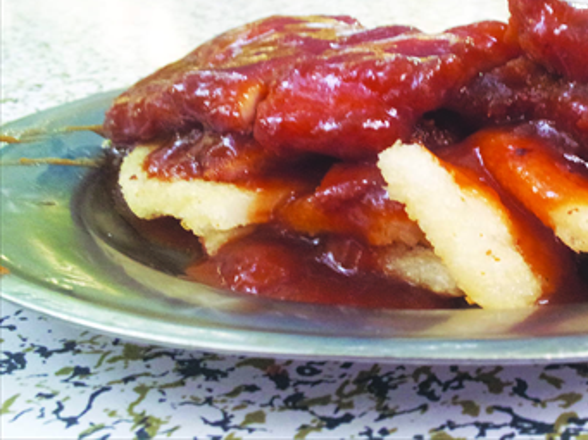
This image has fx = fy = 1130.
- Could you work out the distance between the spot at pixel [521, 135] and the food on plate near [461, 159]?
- 14 mm
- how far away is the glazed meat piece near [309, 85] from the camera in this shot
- 248 mm
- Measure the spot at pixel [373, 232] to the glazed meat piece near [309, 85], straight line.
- 35 mm
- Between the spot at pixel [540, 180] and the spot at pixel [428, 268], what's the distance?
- 31 mm
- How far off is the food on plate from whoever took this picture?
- 242 mm
